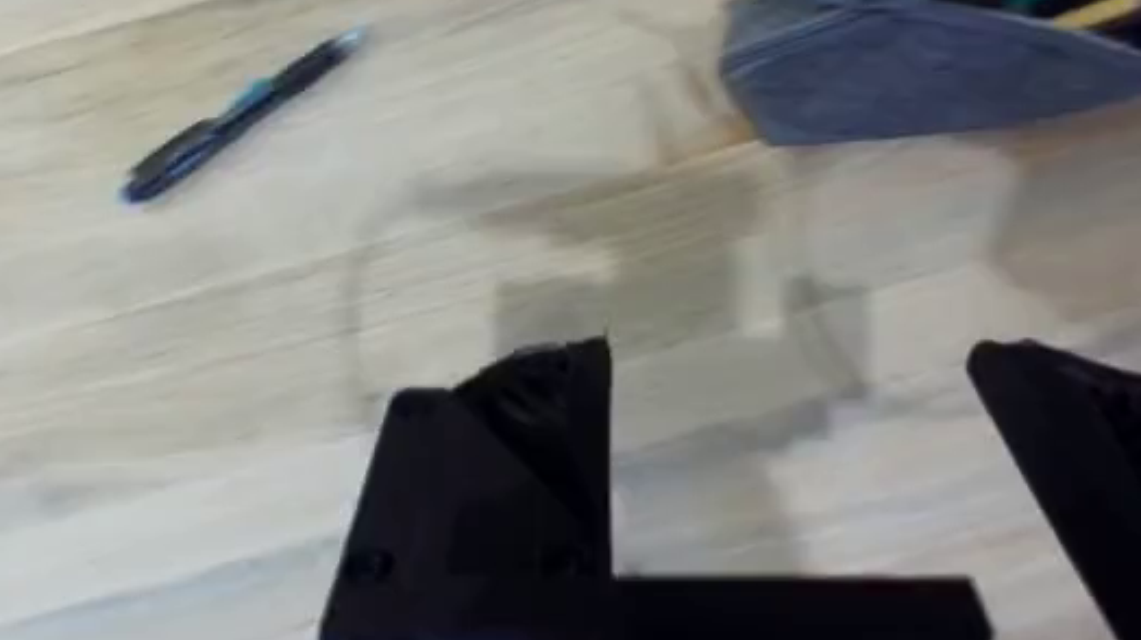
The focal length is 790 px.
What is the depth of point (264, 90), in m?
0.39
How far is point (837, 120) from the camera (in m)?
0.38
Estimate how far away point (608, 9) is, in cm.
39.9
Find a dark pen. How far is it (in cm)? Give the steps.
Position in the image: (244, 112)
Opposite edges: (121, 198), (364, 28)
Span in pixels = √((364 − 121)² + (198 − 28)²) = 297 px
Actual span ≈ 14.4 cm
Depth = focal length × actual span / span in pixels = 790 × 14.4 / 297 = 38.3 cm
